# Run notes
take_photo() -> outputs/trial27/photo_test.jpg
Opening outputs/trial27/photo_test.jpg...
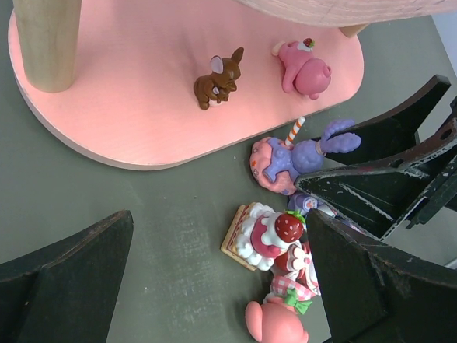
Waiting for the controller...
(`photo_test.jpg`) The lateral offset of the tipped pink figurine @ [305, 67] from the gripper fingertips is 3.3 inches right.
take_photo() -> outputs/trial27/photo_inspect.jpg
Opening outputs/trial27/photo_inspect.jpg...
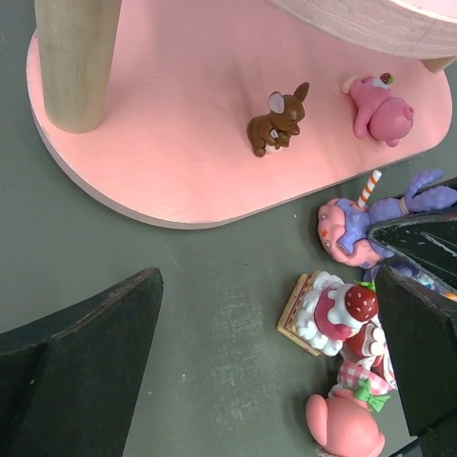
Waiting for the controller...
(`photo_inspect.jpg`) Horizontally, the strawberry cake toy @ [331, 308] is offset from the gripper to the right.
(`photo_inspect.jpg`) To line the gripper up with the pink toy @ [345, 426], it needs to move 1.9 inches right.
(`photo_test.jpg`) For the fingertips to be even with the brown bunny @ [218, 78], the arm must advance 4.9 inches.
